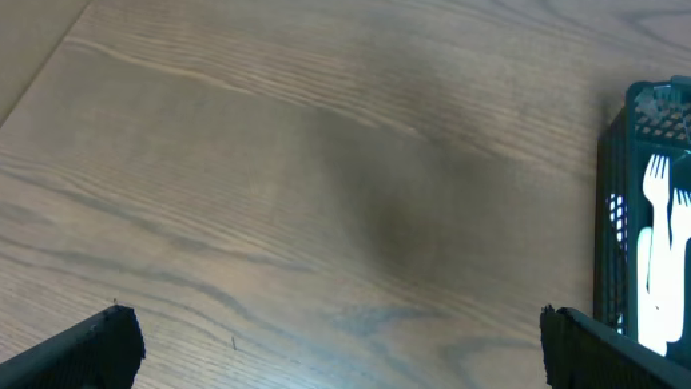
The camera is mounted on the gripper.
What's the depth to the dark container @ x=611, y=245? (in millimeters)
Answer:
416 millimeters
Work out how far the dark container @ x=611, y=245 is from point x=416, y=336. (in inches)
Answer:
8.0 inches
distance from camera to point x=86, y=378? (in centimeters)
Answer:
7.7 centimeters
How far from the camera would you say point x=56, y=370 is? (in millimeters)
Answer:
69 millimeters
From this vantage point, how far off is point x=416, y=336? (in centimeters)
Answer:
42.6 centimeters
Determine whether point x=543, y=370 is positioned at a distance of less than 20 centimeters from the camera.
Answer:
no
